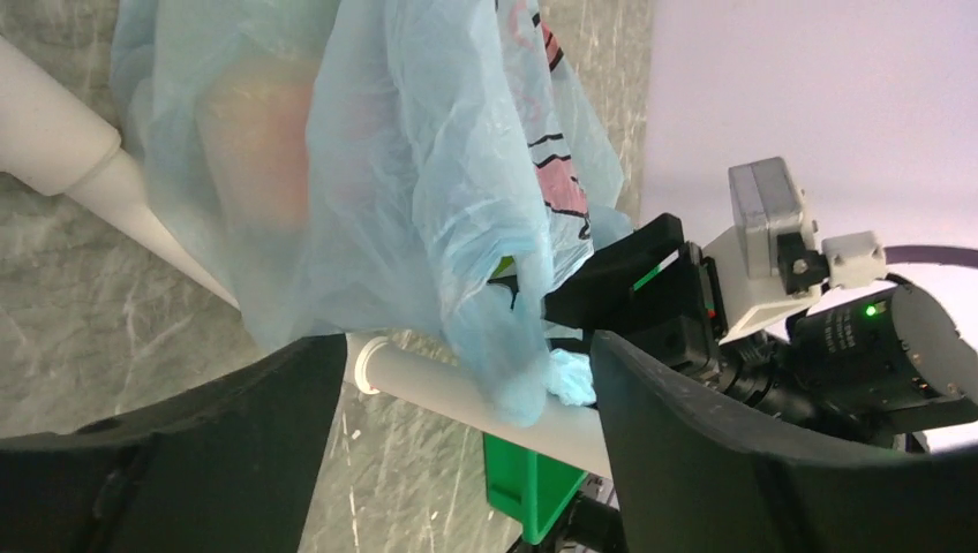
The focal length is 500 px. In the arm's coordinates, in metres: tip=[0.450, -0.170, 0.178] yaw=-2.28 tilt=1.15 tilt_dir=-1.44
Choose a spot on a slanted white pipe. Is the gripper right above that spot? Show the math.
Slanted white pipe: pixel (460, 398)
Spot straight below the gripper: (217, 291)
Offset right in the image: about 0.066 m
Offset up in the image: about -0.053 m
Image right, in the arm's axes = (cos(yaw), sin(yaw)) = (cos(-2.28), sin(-2.28)) = (-0.651, -0.759)
Image up, in the arm's axes = (-sin(yaw), cos(yaw)) = (0.759, -0.651)
Move = offset right * image right + offset up * image up = 0.066 * (-0.651, -0.759) + (-0.053) * (0.759, -0.651) = (-0.083, -0.016) m
New position = tip + move = (0.450, -0.170) + (-0.083, -0.016) = (0.367, -0.186) m
Length of the move = sqrt((-0.083)^2 + (-0.016)^2) = 0.085 m
Lined up (within 0.02 m)? 0.085 >= 0.02, so no
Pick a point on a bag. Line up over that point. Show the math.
Bag: pixel (381, 173)
Spot straight below the gripper: (217, 291)
Offset right in the image: about -0.008 m (as if seen from straight overhead; perspective puts the point's pixel right of the landing spot)
Offset up in the image: about 0.049 m
Image right, in the arm's axes = (cos(yaw), sin(yaw)) = (cos(-2.28), sin(-2.28)) = (-0.651, -0.759)
Image up, in the arm's axes = (-sin(yaw), cos(yaw)) = (0.759, -0.651)
Move = offset right * image right + offset up * image up = -0.008 * (-0.651, -0.759) + 0.049 * (0.759, -0.651) = (0.042, -0.026) m
New position = tip + move = (0.450, -0.170) + (0.042, -0.026) = (0.492, -0.196) m
Length of the move = sqrt(0.042^2 + (-0.026)^2) = 0.049 m
Lined up before moving (within 0.02 m)? 0.049 >= 0.02, so no
